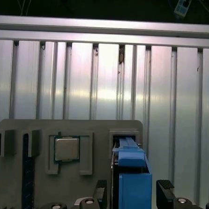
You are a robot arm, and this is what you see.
* **the chip near (x=67, y=149) width (meters):** 0.032
* **the chip near (x=67, y=149) observed depth (meters):** 0.257
